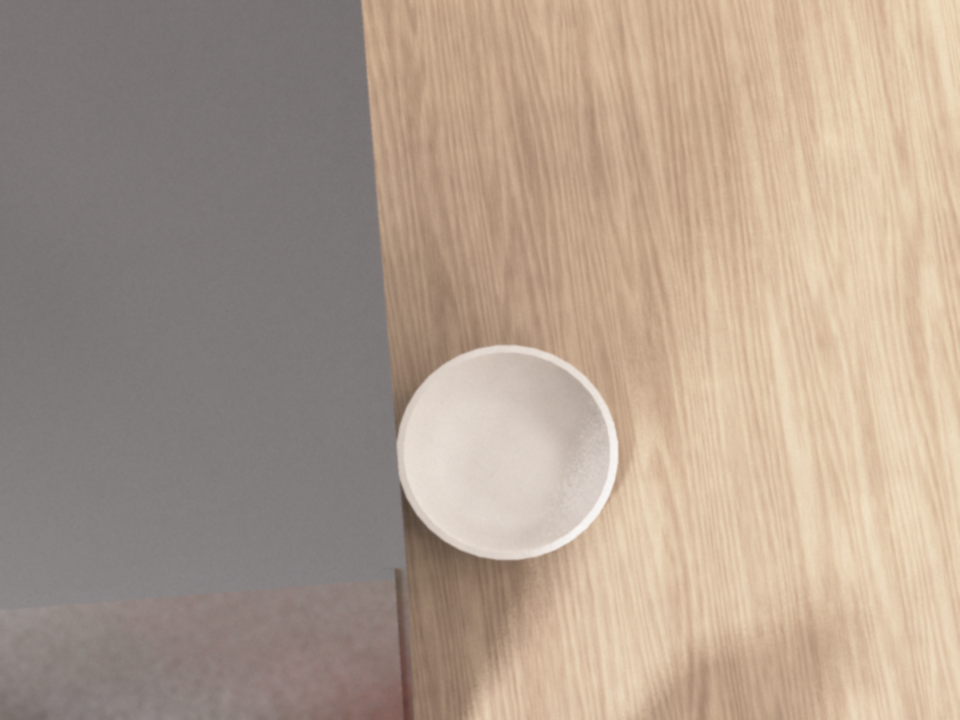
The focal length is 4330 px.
Measured in 3D, the distance from pixel x=569, y=436 to the bowl at x=507, y=452 is 0.03 metres.
Measured in 3D, the distance from pixel x=766, y=554 to pixel x=416, y=639 is 0.15 metres.
Measured in 3D, the distance from pixel x=721, y=152 to pixel x=530, y=549 is 0.20 metres.
Measured in 3D, the distance from pixel x=747, y=501 to pixel x=379, y=154 is 0.22 metres.
Pixel x=416, y=639 is at a depth of 1.83 metres.
Measured from the camera, the bowl at x=507, y=452 is 1.85 metres away.
In camera coordinates, pixel x=766, y=554 has a depth of 1.84 metres.
From the look of it, pixel x=747, y=501 is 1.85 metres from the camera.
